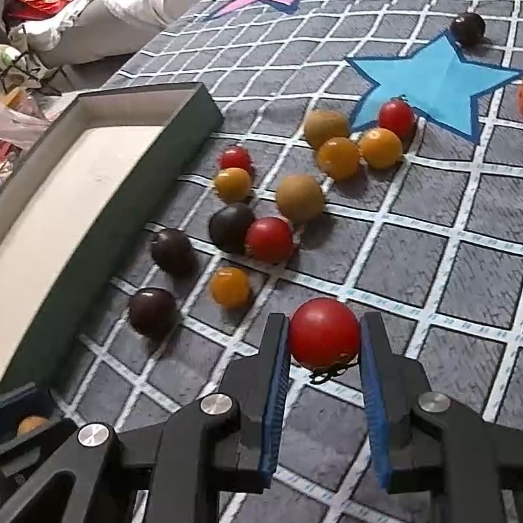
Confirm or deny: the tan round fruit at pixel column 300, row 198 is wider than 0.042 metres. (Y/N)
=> N
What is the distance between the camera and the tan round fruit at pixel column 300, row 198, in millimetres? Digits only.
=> 201
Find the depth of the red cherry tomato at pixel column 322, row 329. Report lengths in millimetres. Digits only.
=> 114
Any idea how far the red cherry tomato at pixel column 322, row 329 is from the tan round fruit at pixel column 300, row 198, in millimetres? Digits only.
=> 97
